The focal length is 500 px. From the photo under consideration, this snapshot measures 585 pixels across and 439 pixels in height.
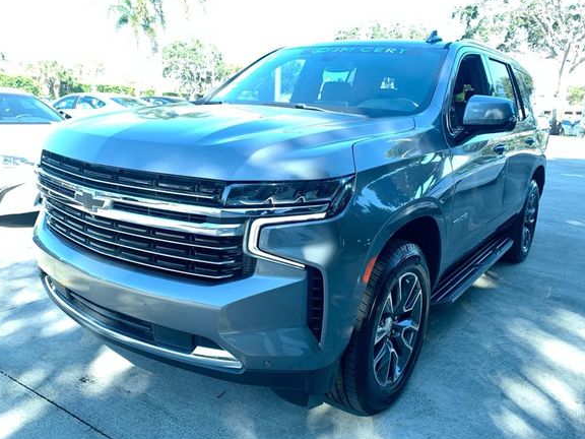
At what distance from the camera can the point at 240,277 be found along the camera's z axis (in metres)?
1.92

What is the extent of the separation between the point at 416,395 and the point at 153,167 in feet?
6.19

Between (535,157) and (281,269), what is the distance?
3.98 metres

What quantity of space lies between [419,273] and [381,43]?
180cm

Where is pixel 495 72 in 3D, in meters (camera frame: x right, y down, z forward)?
(1.64, -1.19, 4.03)

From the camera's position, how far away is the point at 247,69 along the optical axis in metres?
3.98

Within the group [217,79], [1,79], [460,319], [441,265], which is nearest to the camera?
[441,265]

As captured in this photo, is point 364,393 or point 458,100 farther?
point 458,100

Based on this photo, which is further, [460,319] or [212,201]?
[460,319]

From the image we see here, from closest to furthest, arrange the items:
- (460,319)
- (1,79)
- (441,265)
(441,265) → (460,319) → (1,79)

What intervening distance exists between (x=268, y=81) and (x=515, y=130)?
2.14m

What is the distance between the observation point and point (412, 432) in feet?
8.10

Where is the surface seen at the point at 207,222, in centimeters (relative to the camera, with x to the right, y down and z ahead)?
(-32, 1, 190)

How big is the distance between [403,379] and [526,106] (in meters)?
3.29

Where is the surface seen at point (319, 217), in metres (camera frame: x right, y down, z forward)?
(0.10, -0.01, 1.92)

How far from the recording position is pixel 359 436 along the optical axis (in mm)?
2427

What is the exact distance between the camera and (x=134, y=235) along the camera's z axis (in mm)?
2081

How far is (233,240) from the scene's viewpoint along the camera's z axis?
6.22 feet

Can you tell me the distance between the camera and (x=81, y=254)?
2.35m

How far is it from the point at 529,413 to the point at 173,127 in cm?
233

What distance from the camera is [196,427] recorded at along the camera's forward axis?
2.44 m

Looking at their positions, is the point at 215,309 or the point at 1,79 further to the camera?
the point at 1,79

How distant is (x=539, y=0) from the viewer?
30146mm
